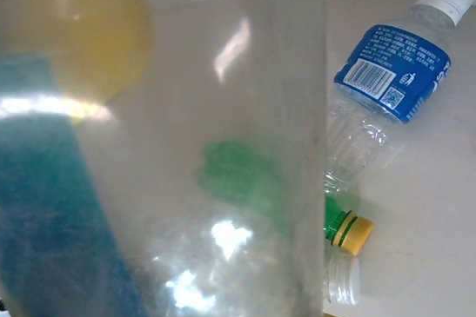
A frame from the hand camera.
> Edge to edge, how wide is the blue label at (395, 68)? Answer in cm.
6.0
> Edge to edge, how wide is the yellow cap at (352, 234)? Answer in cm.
2.0
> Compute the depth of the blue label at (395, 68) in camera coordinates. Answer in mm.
221
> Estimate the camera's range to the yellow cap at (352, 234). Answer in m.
0.255
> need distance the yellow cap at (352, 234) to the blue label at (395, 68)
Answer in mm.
117
